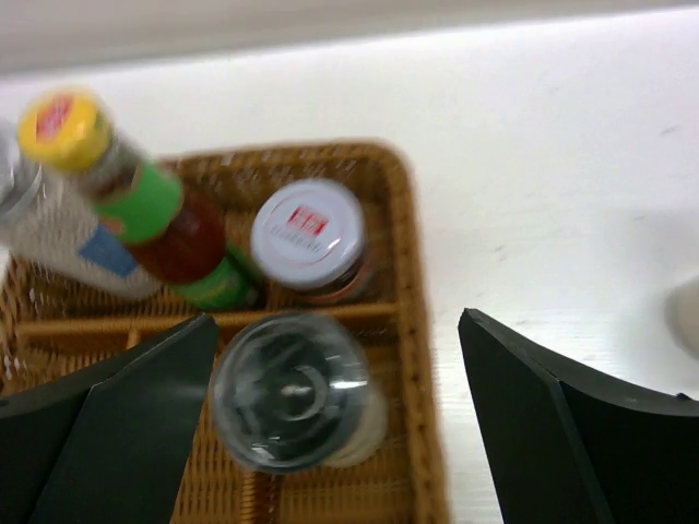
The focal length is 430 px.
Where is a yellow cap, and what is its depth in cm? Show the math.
Location: (63, 131)
Endpoints: (25, 112), (109, 145)
Size in the image = √((109 − 25)² + (145 − 112)²) = 90 px
Real size ≈ 3.3 cm
Distance = focal length × real size ÷ size in the image = 430 × 3.3 ÷ 90 = 15.8 cm
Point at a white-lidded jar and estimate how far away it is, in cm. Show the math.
Location: (309, 235)
Endpoints: (297, 181), (321, 305)
Size in the image = √((321 − 297)² + (305 − 181)²) = 126 px
Real size ≈ 7.4 cm
Distance = focal length × real size ÷ size in the image = 430 × 7.4 ÷ 126 = 25.3 cm
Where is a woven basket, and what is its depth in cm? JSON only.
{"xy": [63, 324], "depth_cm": 28.1}
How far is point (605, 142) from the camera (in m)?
0.352
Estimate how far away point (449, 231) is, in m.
0.339
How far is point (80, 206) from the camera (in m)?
0.248
